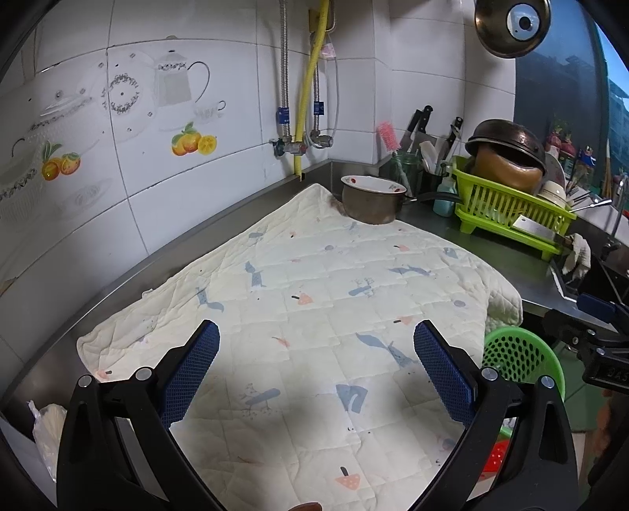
> Give the pixel coordinates of the quilted cloth.
(x=314, y=295)
